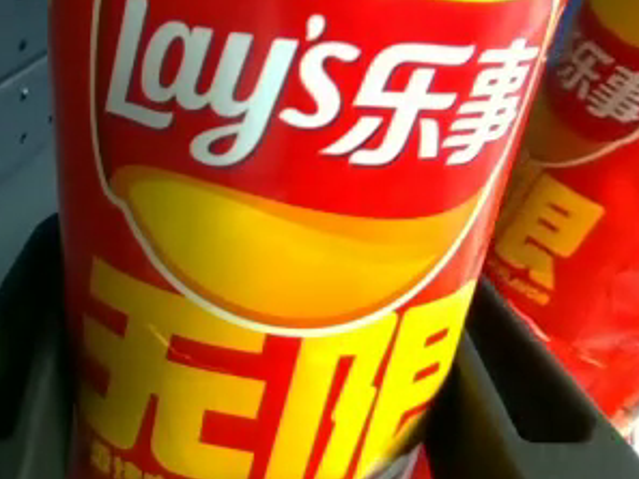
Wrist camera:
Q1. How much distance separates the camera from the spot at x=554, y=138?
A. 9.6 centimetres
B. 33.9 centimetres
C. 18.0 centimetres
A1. C

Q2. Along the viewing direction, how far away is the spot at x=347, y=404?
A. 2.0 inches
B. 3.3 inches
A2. B

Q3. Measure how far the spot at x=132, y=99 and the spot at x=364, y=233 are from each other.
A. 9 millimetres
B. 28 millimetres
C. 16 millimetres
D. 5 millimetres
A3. B

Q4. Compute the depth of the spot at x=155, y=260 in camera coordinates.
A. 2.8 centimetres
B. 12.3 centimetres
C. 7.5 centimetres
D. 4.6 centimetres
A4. C

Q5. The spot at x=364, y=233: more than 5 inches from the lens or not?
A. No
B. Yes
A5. A

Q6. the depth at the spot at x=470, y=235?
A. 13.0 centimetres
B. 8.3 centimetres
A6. B

